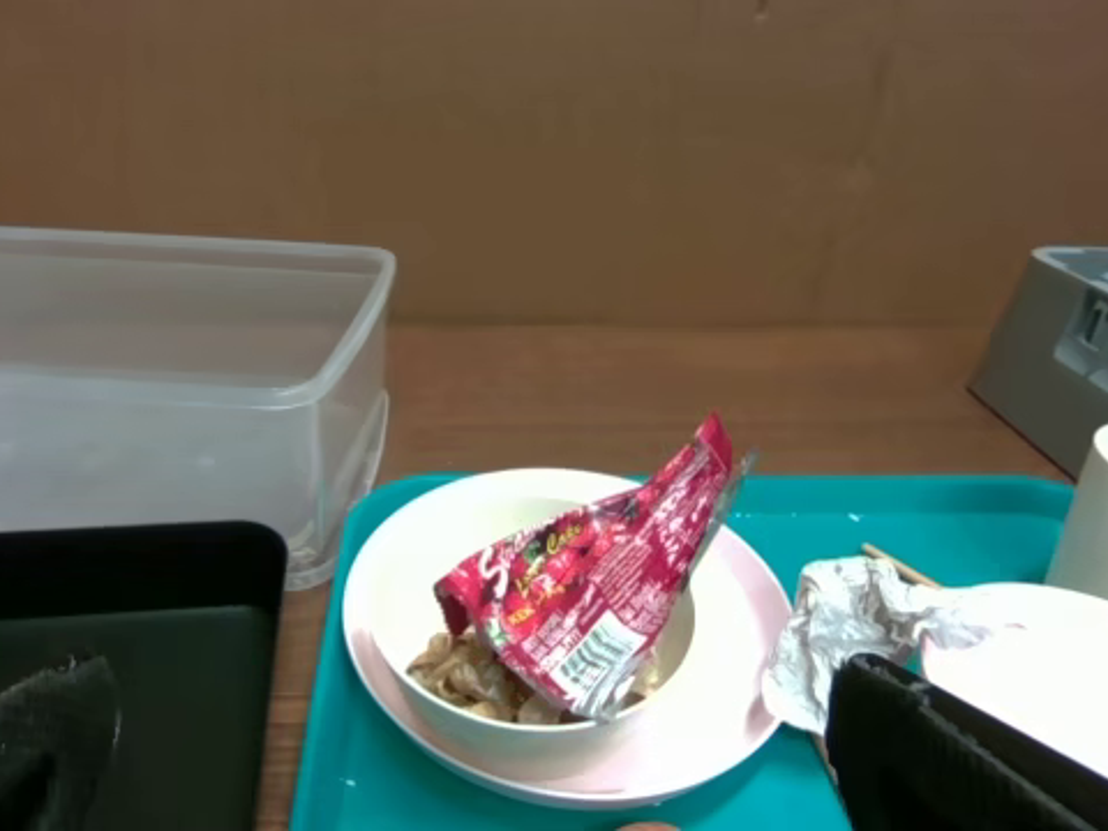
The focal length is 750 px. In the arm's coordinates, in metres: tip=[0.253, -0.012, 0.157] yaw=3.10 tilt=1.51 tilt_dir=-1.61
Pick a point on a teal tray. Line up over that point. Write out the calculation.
Teal tray: at (972, 527)
Where the gripper would land: below the picture
Error right in the picture ≈ 0.271 m
Error up in the picture ≈ 0.251 m
Picture right, in the arm's axes = (cos(yaw), sin(yaw)) = (cos(3.10), sin(3.10)) = (-0.999, 0.042)
Picture up, in the arm's axes = (-sin(yaw), cos(yaw)) = (-0.042, -0.999)
Move = error right × picture right + error up × picture up = 0.271 × (-0.999, 0.042) + 0.251 × (-0.042, -0.999) = (-0.281, -0.239) m
New position = tip + move = (0.253, -0.012) + (-0.281, -0.239) = (-0.028, -0.251) m
Length of the move = √((-0.281)² + (-0.239)²) = 0.369 m
Lined up before moving (within 0.02 m)? 0.369 ≥ 0.02, so no
